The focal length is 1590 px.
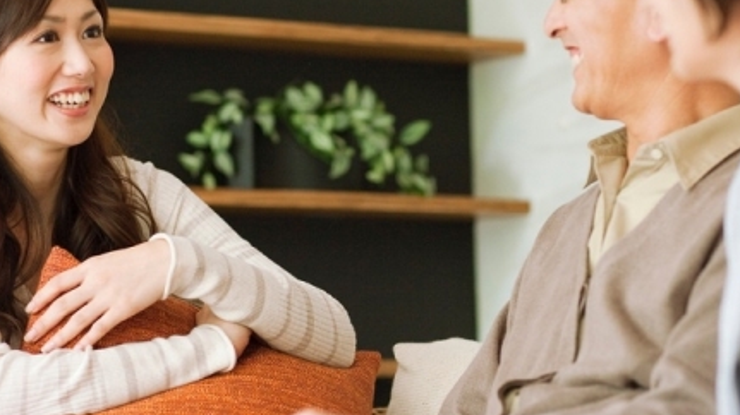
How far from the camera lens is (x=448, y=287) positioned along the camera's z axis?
4.63 m

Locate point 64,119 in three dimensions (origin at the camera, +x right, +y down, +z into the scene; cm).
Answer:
(-49, -14, 255)

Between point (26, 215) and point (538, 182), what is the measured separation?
2092 millimetres

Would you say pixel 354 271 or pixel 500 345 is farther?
pixel 354 271

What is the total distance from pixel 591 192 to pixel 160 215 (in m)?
0.93

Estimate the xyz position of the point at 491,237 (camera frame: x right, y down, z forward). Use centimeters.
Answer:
(35, 9, 460)

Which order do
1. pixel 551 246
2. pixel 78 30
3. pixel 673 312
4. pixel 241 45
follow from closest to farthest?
pixel 673 312, pixel 551 246, pixel 78 30, pixel 241 45

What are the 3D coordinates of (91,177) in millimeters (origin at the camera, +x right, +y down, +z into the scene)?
(-456, -50, 2630)

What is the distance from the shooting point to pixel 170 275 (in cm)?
221

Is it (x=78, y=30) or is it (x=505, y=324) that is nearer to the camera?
(x=505, y=324)

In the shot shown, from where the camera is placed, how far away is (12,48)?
252 cm

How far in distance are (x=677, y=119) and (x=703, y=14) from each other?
659 mm

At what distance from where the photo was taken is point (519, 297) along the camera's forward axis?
76.4 inches

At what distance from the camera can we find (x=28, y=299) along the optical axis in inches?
94.9

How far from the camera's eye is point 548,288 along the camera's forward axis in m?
1.85

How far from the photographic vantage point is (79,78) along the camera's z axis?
256 cm

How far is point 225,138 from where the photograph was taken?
414cm

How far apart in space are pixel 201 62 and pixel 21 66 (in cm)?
188

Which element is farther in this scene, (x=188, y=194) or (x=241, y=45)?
(x=241, y=45)

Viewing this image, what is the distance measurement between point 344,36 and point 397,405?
6.48ft

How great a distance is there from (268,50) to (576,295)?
2.76m

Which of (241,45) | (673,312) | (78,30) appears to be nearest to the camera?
(673,312)

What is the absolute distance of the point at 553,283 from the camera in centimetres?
185
